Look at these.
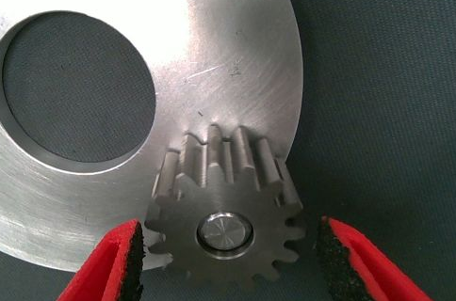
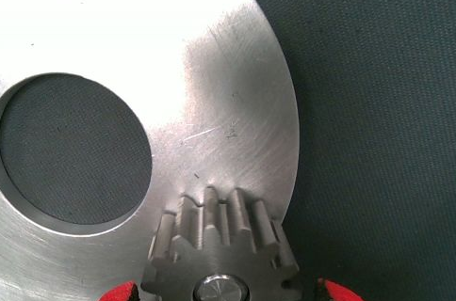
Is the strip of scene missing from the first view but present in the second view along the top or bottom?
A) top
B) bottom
A
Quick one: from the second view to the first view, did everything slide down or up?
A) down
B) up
B
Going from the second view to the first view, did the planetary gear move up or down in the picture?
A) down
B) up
B
